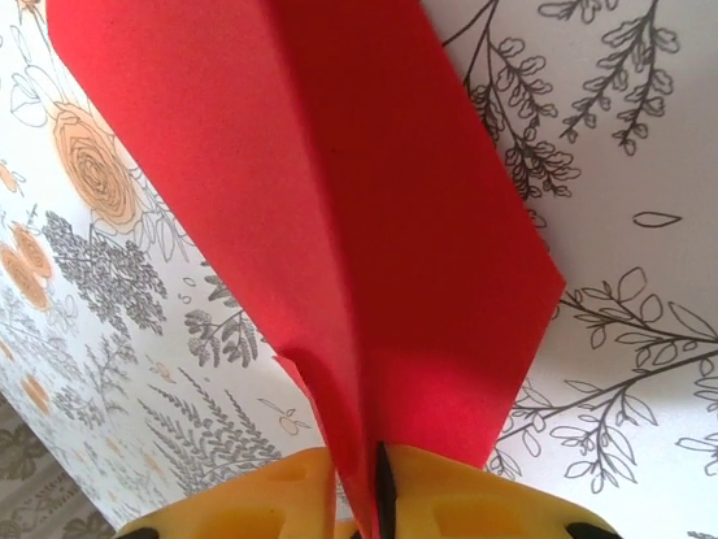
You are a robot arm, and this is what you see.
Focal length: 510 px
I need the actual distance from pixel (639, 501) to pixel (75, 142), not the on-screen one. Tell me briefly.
I'd say 17.7 centimetres.
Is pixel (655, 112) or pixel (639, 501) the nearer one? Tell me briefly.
That's pixel (655, 112).
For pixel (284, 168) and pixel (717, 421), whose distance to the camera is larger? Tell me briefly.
Pixel (284, 168).
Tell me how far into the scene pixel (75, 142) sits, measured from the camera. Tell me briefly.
It's roughly 15.7 centimetres from the lens.
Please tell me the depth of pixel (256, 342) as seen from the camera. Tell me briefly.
Maybe 15.5 centimetres.
